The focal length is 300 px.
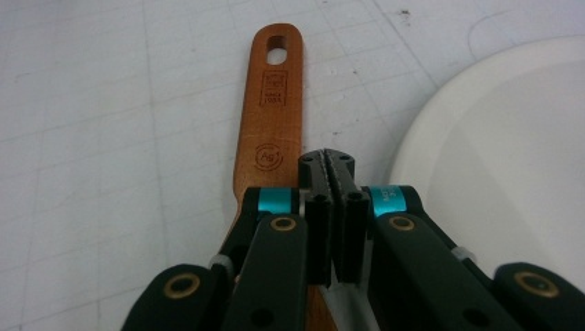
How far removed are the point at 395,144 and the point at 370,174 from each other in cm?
1.8

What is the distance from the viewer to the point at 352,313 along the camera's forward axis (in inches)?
3.49

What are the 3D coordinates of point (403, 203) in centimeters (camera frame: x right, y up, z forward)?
(2.7, -0.9, 7.4)

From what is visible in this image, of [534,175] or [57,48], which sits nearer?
[534,175]

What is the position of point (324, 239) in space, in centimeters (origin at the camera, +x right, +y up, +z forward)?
(0.8, -1.8, 7.3)

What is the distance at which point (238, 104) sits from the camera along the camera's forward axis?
0.439 feet

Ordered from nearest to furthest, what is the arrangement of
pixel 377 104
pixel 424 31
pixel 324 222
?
pixel 324 222 < pixel 377 104 < pixel 424 31

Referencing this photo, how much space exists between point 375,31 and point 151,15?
0.124m

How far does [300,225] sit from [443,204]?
2.25 inches

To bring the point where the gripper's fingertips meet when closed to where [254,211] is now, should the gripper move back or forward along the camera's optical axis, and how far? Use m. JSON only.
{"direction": "back", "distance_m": 0.039}

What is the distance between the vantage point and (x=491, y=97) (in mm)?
116

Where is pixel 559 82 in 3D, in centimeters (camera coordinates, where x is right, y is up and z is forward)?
(10.5, 3.3, 11.8)

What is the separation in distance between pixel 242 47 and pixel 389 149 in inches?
3.53

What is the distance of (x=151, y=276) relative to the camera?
10.0 centimetres

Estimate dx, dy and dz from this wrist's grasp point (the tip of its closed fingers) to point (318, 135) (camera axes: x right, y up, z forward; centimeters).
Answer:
(0.2, 1.9, 1.2)

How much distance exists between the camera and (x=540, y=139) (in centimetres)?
10.6

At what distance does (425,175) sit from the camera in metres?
0.101

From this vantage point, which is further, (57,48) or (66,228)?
(57,48)

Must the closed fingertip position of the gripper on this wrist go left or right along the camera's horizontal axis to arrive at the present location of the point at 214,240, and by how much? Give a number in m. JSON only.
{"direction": "left", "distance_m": 0.036}

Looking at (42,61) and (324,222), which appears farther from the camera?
(42,61)

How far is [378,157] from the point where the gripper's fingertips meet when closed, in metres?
0.027

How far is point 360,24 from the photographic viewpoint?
157 mm

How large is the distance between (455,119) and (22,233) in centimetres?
16.5

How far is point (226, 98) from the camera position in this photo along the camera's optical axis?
136mm

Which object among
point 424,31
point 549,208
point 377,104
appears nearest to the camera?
point 549,208

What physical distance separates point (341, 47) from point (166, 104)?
88 mm

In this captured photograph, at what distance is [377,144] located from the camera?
0.397 feet
